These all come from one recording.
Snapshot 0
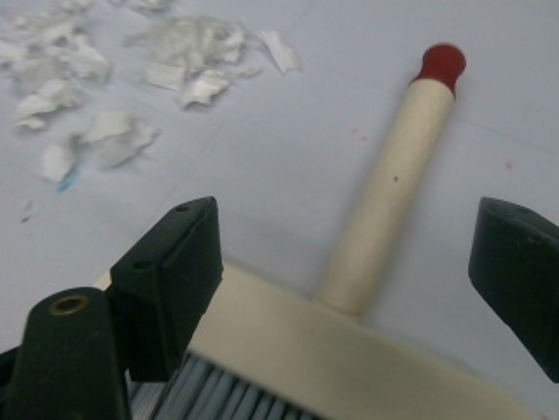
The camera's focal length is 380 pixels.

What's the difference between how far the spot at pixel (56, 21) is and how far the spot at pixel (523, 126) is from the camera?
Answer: 5.0 cm
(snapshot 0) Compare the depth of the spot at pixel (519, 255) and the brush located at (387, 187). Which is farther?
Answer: the brush located at (387, 187)
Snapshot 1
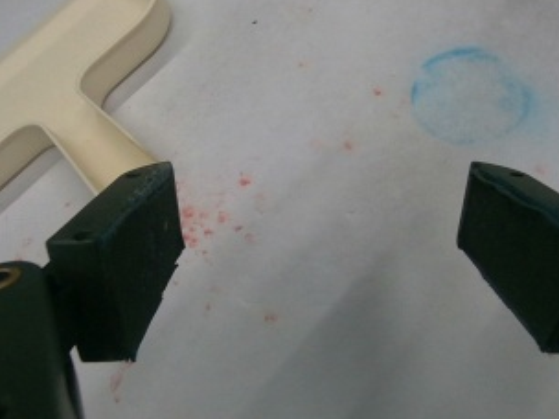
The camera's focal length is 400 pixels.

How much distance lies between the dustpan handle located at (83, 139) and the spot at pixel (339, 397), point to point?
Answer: 17.5 cm
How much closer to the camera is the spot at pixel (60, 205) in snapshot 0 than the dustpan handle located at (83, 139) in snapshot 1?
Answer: 3.2 cm
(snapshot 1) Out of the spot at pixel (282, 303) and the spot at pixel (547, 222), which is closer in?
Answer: the spot at pixel (547, 222)
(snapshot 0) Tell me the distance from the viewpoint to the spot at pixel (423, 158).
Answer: 17.3 cm
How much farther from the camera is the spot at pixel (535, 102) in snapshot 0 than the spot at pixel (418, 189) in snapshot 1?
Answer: 3.9 cm
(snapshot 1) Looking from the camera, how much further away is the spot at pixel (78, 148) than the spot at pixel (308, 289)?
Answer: 6.5 cm
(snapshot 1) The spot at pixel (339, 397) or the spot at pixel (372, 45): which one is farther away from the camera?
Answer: the spot at pixel (372, 45)
